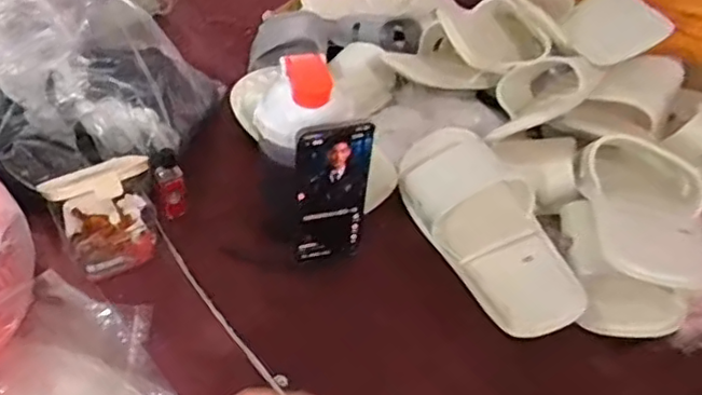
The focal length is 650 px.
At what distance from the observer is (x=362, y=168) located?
67.1 cm

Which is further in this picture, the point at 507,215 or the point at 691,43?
the point at 691,43

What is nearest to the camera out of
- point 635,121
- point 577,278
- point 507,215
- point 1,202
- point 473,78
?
point 1,202

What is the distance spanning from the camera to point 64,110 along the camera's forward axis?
2.454 ft

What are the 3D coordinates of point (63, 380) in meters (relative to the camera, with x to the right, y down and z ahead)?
(-0.268, 0.170, 0.552)

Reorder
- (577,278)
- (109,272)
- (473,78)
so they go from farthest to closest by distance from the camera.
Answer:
(473,78)
(577,278)
(109,272)

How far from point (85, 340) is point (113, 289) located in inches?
2.65

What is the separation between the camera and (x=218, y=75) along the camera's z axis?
3.314 ft

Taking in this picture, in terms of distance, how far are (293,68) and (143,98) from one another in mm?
201

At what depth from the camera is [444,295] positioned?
0.717m

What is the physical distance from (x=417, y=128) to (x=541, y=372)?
1.127ft

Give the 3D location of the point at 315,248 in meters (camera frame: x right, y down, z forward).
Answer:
(-0.041, 0.056, 0.701)

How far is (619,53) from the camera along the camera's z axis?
42.76 inches

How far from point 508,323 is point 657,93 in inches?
16.03

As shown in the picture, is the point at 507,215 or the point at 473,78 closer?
the point at 507,215

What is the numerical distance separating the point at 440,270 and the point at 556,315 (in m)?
0.122

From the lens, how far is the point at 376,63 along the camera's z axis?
960mm

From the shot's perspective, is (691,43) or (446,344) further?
(691,43)

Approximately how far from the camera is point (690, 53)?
1.147 meters

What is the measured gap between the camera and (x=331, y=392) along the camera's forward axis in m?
0.661

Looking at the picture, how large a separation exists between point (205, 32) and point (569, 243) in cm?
62.1

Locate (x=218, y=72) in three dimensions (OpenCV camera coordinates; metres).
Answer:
(-0.208, -0.191, 1.008)

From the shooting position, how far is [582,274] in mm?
722
